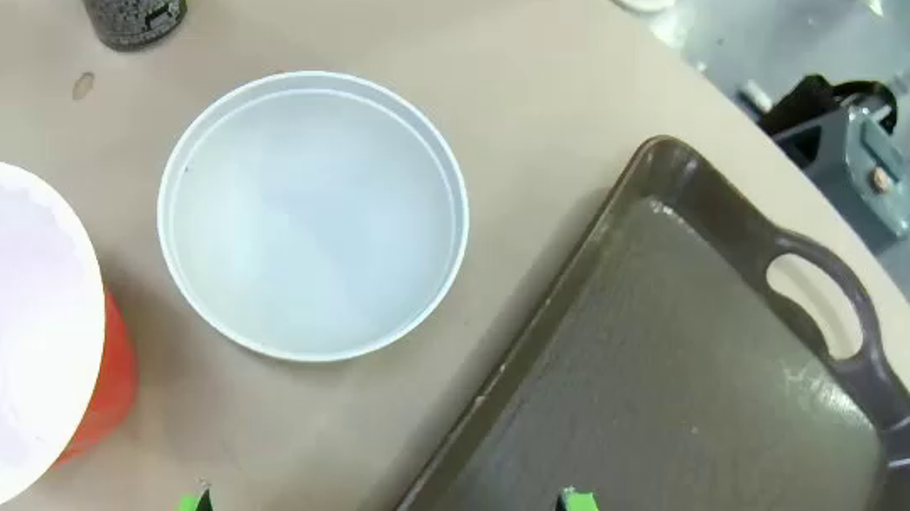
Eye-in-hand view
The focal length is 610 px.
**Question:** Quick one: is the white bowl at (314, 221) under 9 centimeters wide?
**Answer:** No.

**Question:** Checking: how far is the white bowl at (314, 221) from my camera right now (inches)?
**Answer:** The white bowl at (314, 221) sits about 10.3 inches away.

